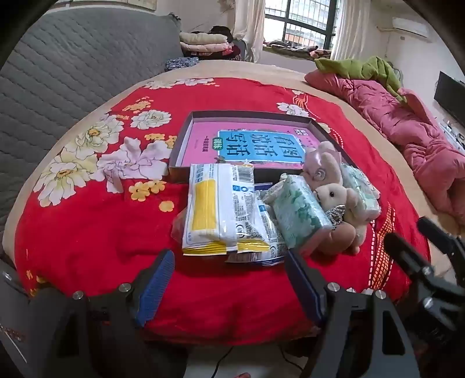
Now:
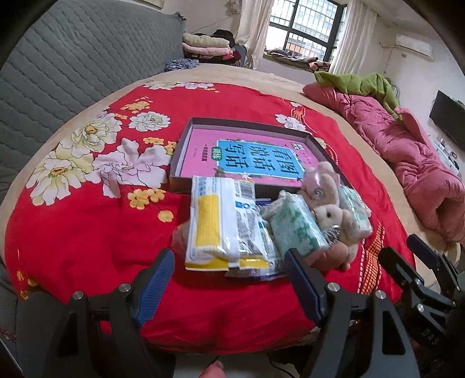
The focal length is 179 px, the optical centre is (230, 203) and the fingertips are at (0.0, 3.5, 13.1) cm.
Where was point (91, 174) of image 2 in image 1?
[95, 173]
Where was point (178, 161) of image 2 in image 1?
[178, 153]
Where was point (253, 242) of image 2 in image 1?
[252, 225]
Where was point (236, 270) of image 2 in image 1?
[235, 255]
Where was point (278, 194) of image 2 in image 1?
[279, 178]
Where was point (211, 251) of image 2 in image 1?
[207, 235]
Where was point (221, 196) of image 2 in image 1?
[218, 180]
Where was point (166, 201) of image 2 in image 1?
[167, 191]
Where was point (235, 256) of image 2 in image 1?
[232, 239]
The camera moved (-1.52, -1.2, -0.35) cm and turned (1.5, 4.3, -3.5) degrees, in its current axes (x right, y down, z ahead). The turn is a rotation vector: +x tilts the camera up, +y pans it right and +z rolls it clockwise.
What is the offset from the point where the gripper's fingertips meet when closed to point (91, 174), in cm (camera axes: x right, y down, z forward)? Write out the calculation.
Same point in image 1: (95, 173)
Lens distortion: too large to triangulate
Depth: about 22.5 cm
Right of the camera: about -22.9 cm
Down from the camera: about -4.8 cm
From the fingertips = (right, down, depth) - fingertips = (-22.9, -4.8, 22.5) - (0.0, 3.5, 13.1) = (-22.9, -8.3, 9.4) cm
Would closing now pinch that exact spot? no
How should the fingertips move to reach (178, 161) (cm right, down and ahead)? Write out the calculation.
Same point in image 1: (178, 153)
Lens distortion: small
With the camera's turn undone = (178, 153) rotated by (-1.5, -4.3, 3.5) degrees = (167, 153)
Shift in x = 167 - 178 = -11 px
Pixels from centre = 167 - 230 = -63 px
Depth = (focal length * move right - pixels from centre * move ahead) / shift = (179 * (-1.52) - (-63) * (-0.35)) / (-11) = (-272.08 - 22.05) / (-11) = -294.13 / (-11) = 26.7 cm
Right of the camera: about -8.2 cm
Down from the camera: about -6.6 cm
From the fingertips = (right, down, depth) - fingertips = (-8.2, -6.6, 26.7) - (0.0, 3.5, 13.1) = (-8.2, -10.1, 13.6) cm
Would closing now pinch that exact spot? no
